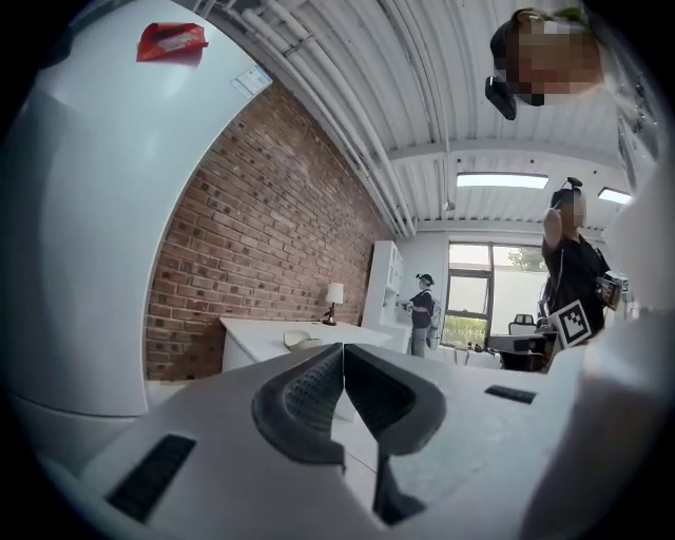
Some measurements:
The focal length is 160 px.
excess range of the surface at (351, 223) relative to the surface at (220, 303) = 1.06 m.
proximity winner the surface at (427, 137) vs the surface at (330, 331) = The surface at (330, 331).
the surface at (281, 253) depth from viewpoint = 1.07 m.
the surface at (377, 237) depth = 2.47 m.
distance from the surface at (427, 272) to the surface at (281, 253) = 2.79 m.
